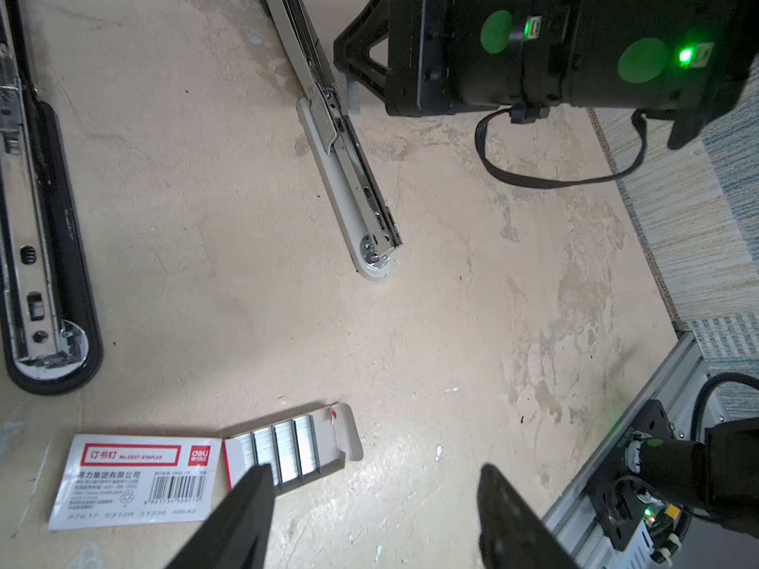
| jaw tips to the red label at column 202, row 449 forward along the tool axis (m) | 0.074 |
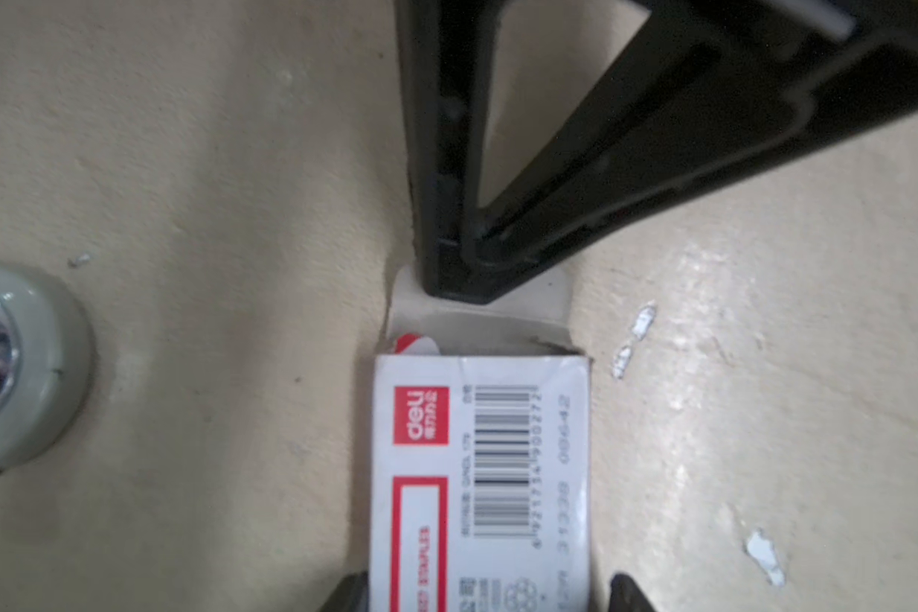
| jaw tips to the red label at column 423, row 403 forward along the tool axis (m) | 0.013 |
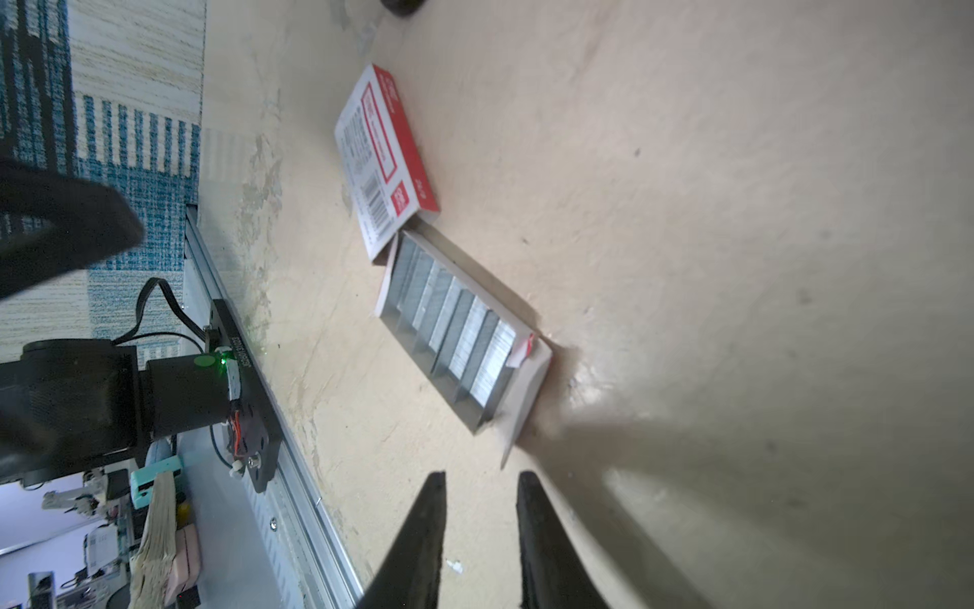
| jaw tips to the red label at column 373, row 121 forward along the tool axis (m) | 0.097 |
